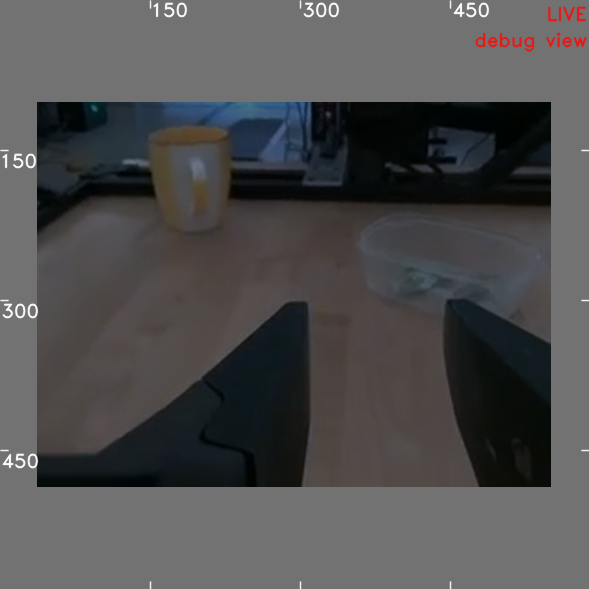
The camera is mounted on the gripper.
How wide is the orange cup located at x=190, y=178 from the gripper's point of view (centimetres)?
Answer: Approximately 8.2 cm.
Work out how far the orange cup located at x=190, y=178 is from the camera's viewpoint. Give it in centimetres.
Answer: Approximately 60.7 cm.
